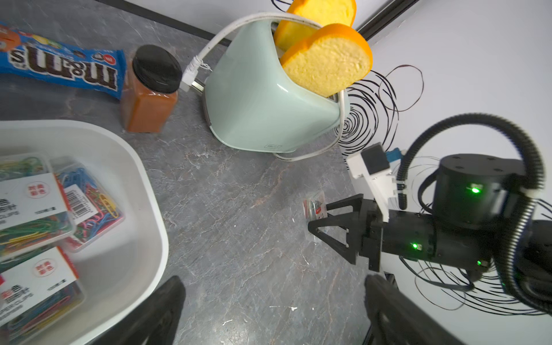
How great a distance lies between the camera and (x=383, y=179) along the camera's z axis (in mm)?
248

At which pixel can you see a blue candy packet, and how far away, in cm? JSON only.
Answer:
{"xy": [59, 62], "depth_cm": 20.6}

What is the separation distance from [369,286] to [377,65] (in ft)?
2.309

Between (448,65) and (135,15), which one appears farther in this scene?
(448,65)

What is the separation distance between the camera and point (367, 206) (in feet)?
0.894

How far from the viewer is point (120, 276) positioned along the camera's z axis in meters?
0.203

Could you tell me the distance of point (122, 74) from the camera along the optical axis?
0.251 metres

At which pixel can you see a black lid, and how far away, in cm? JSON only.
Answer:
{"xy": [156, 67], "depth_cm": 19.0}

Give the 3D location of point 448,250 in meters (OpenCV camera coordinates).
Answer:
(0.201, 0.082, 0.222)

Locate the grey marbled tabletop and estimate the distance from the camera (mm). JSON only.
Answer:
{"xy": [239, 209], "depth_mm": 331}

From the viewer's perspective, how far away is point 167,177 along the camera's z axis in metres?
0.268

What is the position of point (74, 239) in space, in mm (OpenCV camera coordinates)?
(-184, 55, 177)

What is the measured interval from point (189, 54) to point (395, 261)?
803 mm

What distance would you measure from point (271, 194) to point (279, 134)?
119mm

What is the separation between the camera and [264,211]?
1.206 feet

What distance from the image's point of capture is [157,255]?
0.187 meters

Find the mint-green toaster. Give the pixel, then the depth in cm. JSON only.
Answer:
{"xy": [262, 98], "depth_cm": 25.0}

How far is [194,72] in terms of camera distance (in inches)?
11.27

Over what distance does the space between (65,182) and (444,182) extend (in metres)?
0.381

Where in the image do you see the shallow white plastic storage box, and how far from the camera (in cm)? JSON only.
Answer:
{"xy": [149, 191], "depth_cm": 19.1}

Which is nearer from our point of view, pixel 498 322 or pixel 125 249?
pixel 125 249

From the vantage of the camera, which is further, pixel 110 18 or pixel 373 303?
pixel 110 18
